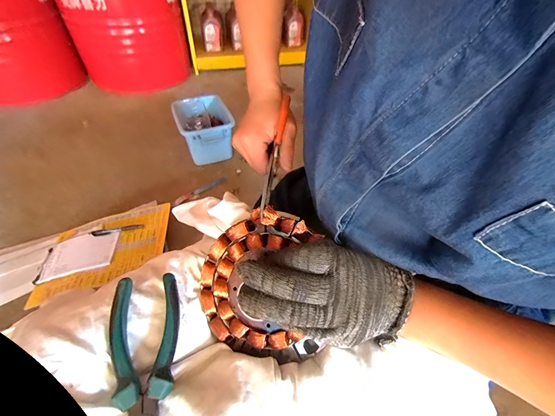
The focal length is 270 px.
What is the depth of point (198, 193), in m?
0.932
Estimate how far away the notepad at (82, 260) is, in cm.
64.0
